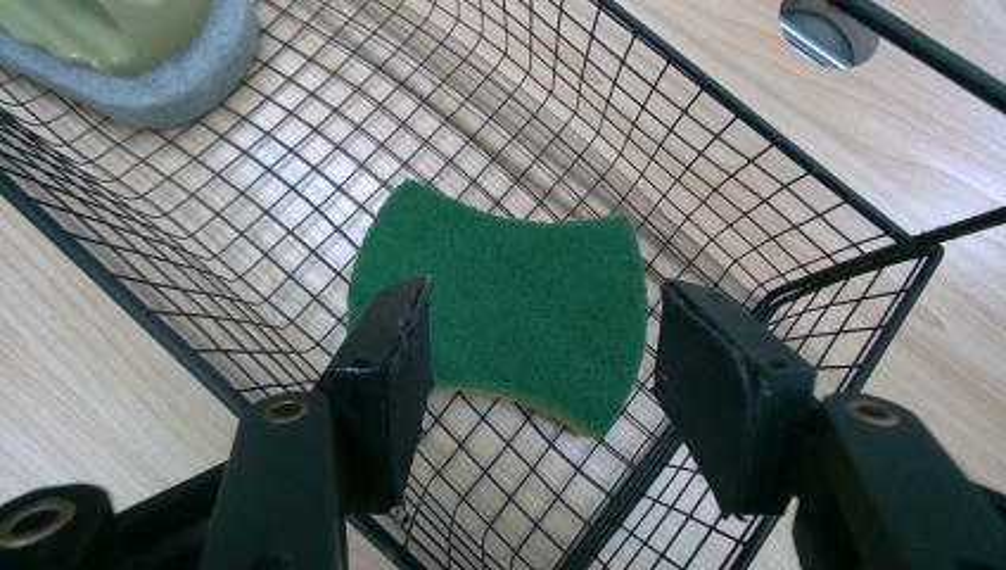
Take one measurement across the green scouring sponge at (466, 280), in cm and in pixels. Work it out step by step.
True size: about 9.9 cm
Edges: (362, 246), (643, 340)
Apparent size = sqrt((643 - 362)^2 + (340 - 246)^2) = 296 px
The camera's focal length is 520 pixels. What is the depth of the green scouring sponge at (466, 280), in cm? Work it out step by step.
Distance = focal length * true size / apparent size = 520 * 9.9 / 296 = 17.4 cm
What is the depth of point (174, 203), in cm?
20.0
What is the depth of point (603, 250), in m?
0.179
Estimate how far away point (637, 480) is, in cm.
18.5
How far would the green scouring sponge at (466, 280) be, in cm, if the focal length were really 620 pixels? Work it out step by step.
Distance = focal length * true size / apparent size = 620 * 9.9 / 296 = 20.7 cm
